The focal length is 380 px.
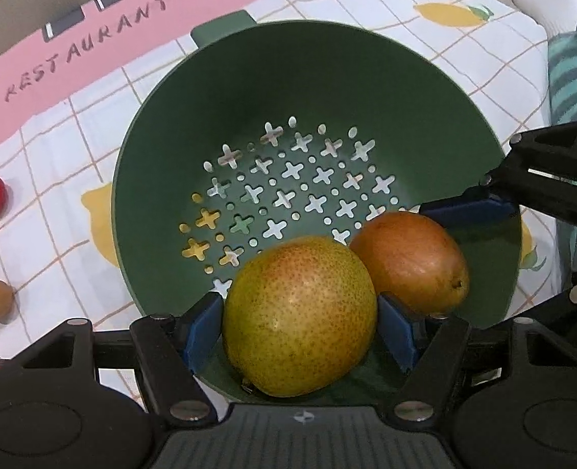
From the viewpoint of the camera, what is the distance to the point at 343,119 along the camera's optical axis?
0.234m

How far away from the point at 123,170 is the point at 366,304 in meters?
0.111

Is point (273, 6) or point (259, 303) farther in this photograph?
point (273, 6)

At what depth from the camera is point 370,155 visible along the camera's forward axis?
0.810 ft

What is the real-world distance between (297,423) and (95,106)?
0.267 m

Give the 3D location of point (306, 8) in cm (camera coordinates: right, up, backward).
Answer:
(1.3, 18.6, -27.6)

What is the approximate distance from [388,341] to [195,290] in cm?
11.6

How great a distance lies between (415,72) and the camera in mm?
187

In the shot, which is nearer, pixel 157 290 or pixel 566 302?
pixel 566 302

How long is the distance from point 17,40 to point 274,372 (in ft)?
1.230

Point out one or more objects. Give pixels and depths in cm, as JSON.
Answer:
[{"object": "russet pear", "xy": [409, 261], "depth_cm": 16.9}, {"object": "colander", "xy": [301, 83], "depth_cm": 20.8}, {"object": "checked tablecloth", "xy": [62, 174], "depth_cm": 22.8}, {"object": "yellow-green pear", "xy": [298, 318], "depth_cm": 12.4}]

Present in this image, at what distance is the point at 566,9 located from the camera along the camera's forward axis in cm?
28.5

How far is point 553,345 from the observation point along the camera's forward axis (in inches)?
2.92

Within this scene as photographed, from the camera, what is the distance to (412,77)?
0.625 feet

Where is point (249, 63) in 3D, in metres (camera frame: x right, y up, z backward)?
(-0.021, 0.088, -0.182)

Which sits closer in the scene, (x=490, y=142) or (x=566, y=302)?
(x=566, y=302)

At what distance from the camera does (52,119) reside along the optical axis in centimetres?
24.0

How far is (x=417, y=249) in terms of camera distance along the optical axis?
6.73 inches
